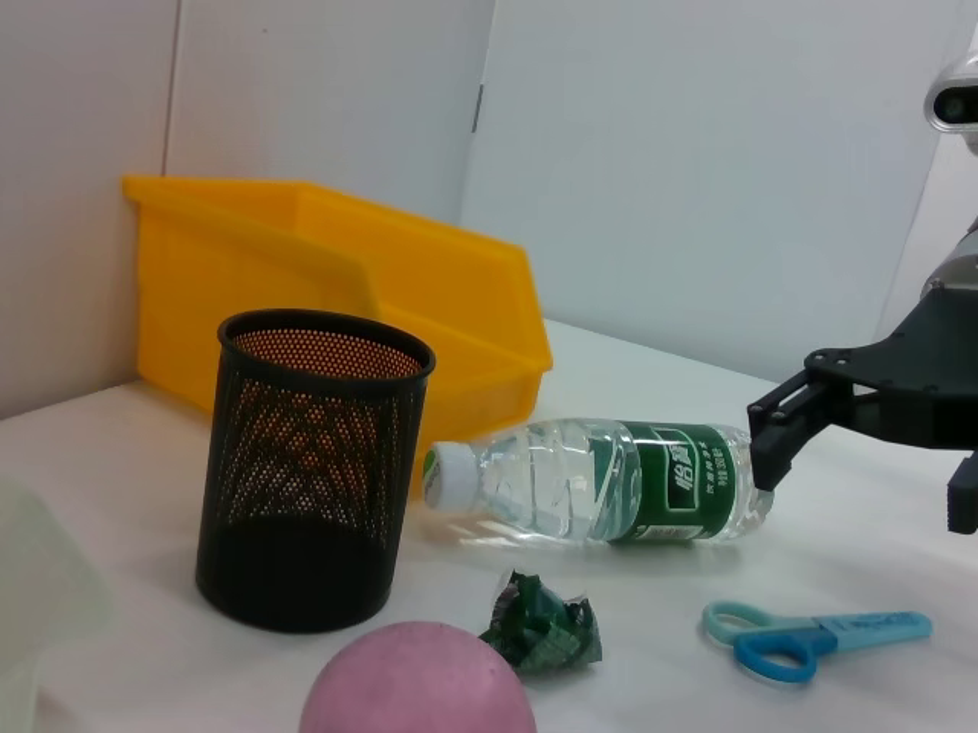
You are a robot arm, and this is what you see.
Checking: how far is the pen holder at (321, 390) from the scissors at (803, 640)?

Estimated: 23.3 cm.

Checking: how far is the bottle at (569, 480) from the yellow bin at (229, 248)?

Estimated: 21.2 cm.

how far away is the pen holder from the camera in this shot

32.6 cm.

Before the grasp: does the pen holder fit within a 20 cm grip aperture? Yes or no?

Yes.

